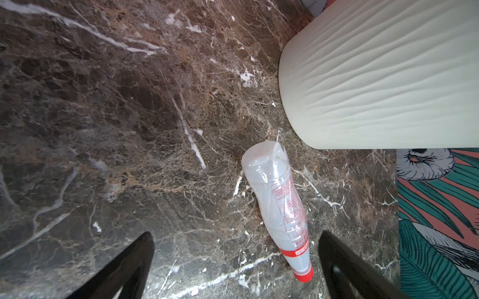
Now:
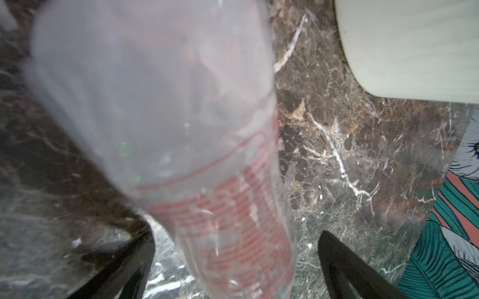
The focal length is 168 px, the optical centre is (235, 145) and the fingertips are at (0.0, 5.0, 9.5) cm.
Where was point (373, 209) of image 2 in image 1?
[347, 214]
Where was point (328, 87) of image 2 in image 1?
[296, 153]
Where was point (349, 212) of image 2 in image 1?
[330, 217]
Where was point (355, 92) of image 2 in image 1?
[309, 150]
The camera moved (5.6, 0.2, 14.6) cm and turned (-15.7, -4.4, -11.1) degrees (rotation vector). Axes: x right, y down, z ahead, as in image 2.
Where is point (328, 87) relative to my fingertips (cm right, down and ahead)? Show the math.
In image 1: (296, 153)
Lens distortion: small, but non-square pixels can throw off triangulation
Depth ≈ 14.3 cm
Right of the camera ≈ 7.9 cm
Down from the camera ≈ -4.6 cm
From the fingertips = (right, down, depth) − fingertips = (7.9, -4.6, 14.3) − (0.0, 5.0, 9.5) = (7.9, -9.6, 4.8) cm
Would closing now pinch that exact spot? no
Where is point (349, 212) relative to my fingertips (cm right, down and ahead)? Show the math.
In image 1: (330, 217)
Lens distortion: small
Without the rotation = (330, 217) rotated by (15.7, 4.4, 11.1) degrees = (327, 186)
Parallax in y = 186 − 212 = -26 px
Pixels from centre = 186 − 145 = 41 px
Depth = (focal length × move down − pixels from centre × move ahead) / parallax = (168 × 0.2 − 41 × 14.6) / (-26) = (33.6 − 598.6) / (-26) = -565 / (-26) = 21.7 cm
Right of the camera ≈ 14.7 cm
Down from the camera ≈ 8.1 cm
From the fingertips = (right, down, depth) − fingertips = (14.7, 8.1, 21.7) − (0.0, 5.0, 9.5) = (14.7, 3.1, 12.2) cm
Would closing now pinch that exact spot? no
